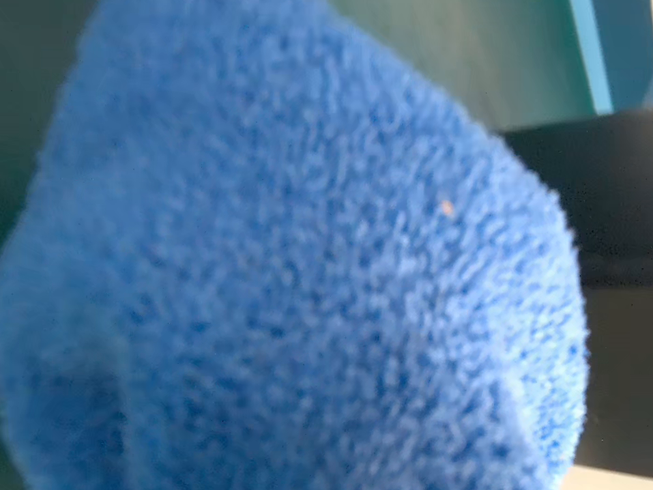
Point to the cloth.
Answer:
(288, 334)

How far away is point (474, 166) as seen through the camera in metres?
0.055

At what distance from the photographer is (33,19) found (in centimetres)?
11.8

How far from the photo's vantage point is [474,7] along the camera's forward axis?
24.4 cm

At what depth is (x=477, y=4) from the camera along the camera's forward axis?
0.803 feet
